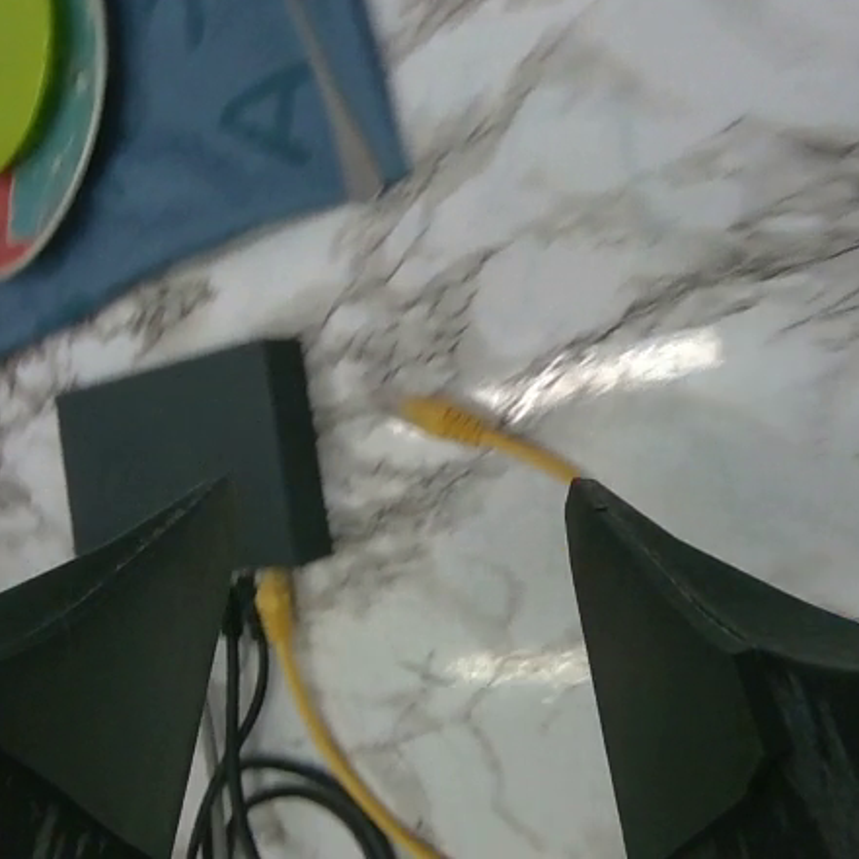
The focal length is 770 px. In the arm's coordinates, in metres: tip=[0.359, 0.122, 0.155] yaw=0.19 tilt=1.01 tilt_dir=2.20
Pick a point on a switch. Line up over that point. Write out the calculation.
Switch: at (182, 452)
Spot straight below the gripper: (636, 450)
Gap right in the image ~ -0.205 m
Gap up in the image ~ -0.005 m
Image right, in the arm's axes = (cos(yaw), sin(yaw)) = (cos(0.19), sin(0.19)) = (0.982, 0.189)
Image up, in the arm's axes = (-sin(yaw), cos(yaw)) = (-0.189, 0.982)
Move = gap right * image right + gap up * image up = -0.205 * (0.982, 0.189) + (-0.005) * (-0.189, 0.982) = (-0.200, -0.044) m
New position = tip + move = (0.359, 0.122) + (-0.200, -0.044) = (0.159, 0.078) m
Distance to move = sqrt((-0.200)**2 + (-0.044)**2) = 0.205 m
Lined up before the move (within 0.02 m)? 0.205 >= 0.02, so no
